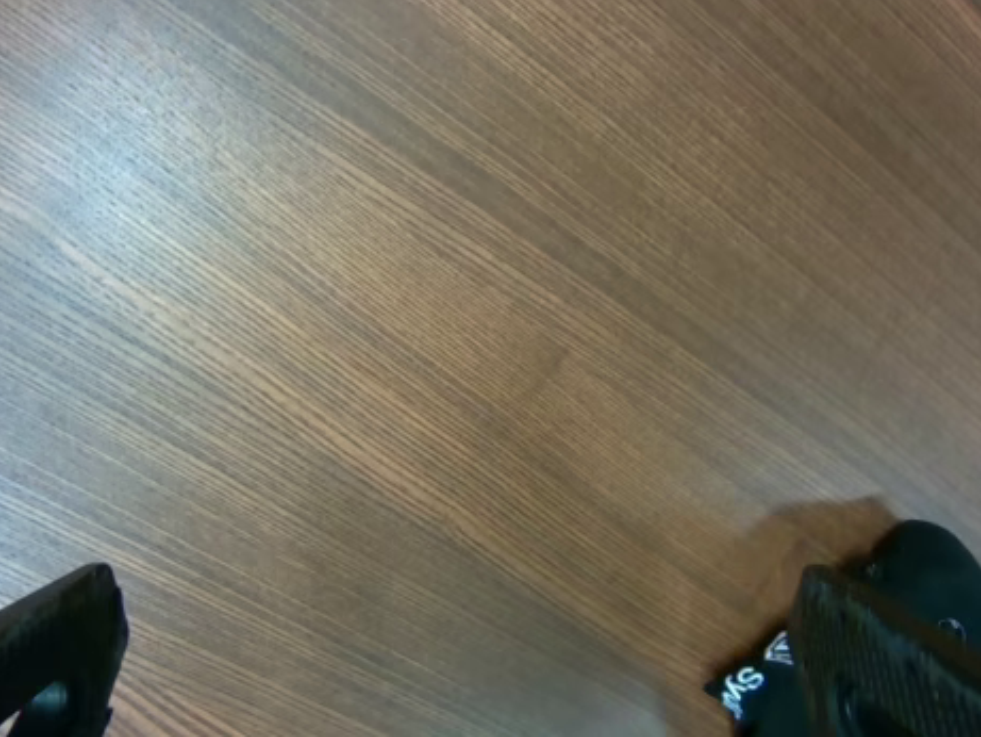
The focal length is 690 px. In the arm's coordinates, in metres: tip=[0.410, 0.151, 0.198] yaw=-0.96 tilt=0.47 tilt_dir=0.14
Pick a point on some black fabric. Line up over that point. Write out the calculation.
Black fabric: at (918, 567)
Where the gripper would land: (351, 412)
Offset right in the picture ≈ 0.286 m
Offset up in the picture ≈ -0.082 m
Picture right, in the arm's axes = (cos(yaw), sin(yaw)) = (cos(-0.96), sin(-0.96)) = (0.574, -0.819)
Picture up, in the arm's axes = (-sin(yaw), cos(yaw)) = (0.819, 0.574)
Move = offset right * picture right + offset up * picture up = 0.286 * (0.574, -0.819) + (-0.082) * (0.819, 0.574) = (0.097, -0.281) m
Target = tip + move = (0.410, 0.151) + (0.097, -0.281) = (0.507, -0.130) m
Distance to move = sqrt(0.097^2 + (-0.281)^2) = 0.297 m
Lined up already (within 0.02 m)? 0.297 >= 0.02, so no
